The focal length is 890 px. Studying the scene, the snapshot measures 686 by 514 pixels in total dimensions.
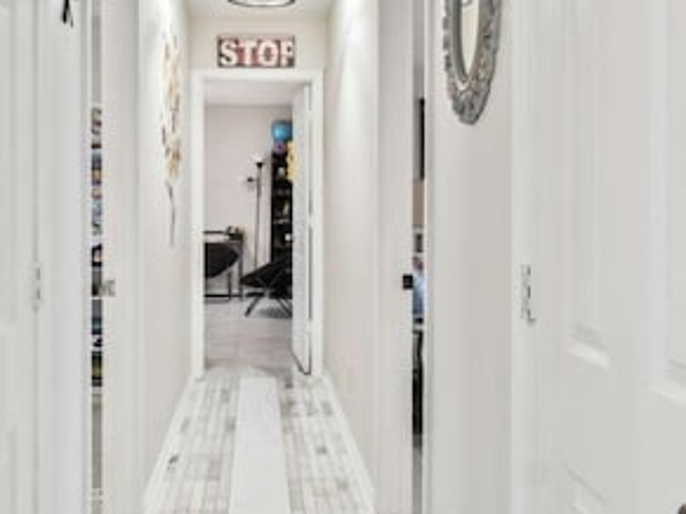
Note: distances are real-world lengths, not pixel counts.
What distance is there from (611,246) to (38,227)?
3.87 ft

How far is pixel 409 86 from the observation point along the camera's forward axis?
11.8ft

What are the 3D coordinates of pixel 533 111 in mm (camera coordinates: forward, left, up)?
(1545, -328, 251)

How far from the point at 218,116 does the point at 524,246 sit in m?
10.1

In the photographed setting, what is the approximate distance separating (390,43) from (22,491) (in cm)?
245

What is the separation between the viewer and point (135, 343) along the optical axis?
333cm

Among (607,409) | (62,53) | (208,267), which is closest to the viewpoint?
(607,409)

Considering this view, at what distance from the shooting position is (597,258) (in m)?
1.28

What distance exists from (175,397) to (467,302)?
3.14m

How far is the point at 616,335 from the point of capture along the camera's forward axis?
3.97 ft

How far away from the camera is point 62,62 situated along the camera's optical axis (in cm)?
200

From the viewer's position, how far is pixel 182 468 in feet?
13.9

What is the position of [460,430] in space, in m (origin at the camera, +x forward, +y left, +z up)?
(2.14, -0.28, -0.41)

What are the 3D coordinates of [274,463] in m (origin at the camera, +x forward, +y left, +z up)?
(4.33, 0.34, -1.00)

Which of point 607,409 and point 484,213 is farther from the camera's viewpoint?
point 484,213

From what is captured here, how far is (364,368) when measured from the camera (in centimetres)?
411

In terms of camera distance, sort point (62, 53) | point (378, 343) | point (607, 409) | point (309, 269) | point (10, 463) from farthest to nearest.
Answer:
point (309, 269) → point (378, 343) → point (62, 53) → point (10, 463) → point (607, 409)

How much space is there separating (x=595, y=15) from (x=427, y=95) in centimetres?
119

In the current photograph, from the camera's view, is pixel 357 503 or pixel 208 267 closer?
pixel 357 503

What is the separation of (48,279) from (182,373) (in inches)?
137

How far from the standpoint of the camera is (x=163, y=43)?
4213mm

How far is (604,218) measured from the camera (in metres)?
1.25

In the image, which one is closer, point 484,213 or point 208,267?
point 484,213
